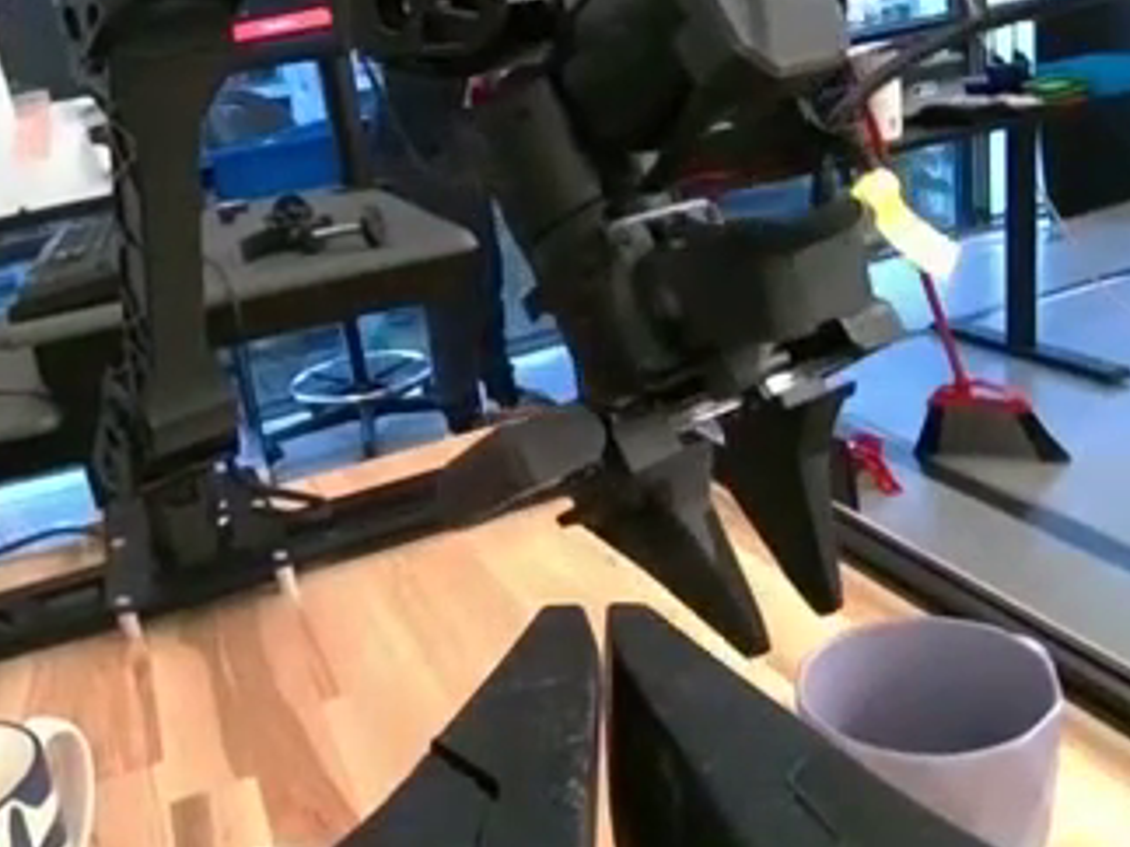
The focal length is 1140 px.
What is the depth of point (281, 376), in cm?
356.8
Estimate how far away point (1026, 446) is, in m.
2.822
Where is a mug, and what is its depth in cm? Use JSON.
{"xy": [935, 726], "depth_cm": 42.9}
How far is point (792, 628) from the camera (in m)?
0.628
